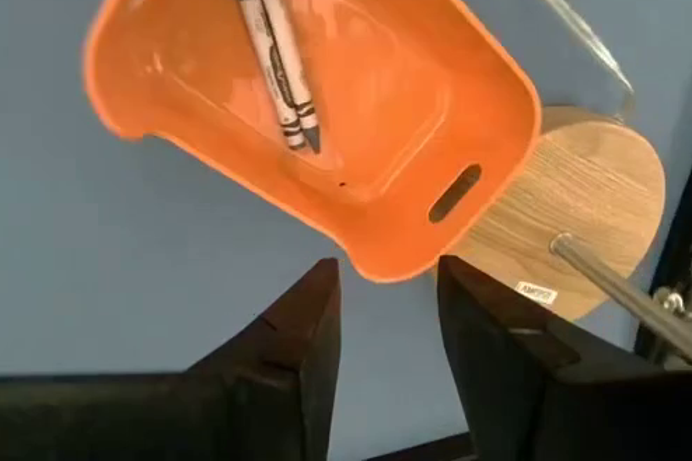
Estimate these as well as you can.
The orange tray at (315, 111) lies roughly 13 cm from the fingertips.
